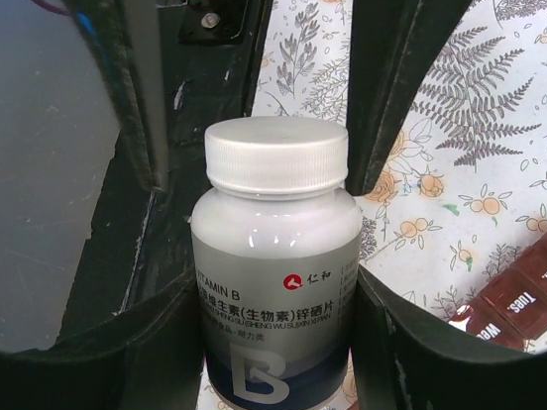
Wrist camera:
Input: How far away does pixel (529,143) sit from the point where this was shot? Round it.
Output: approx. 29 centimetres
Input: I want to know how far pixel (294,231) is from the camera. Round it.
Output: approx. 10 centimetres
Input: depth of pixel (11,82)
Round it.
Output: approx. 45 centimetres
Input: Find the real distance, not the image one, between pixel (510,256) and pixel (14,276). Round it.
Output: approx. 41 centimetres
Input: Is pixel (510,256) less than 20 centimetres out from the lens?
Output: no
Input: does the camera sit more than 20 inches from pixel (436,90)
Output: no
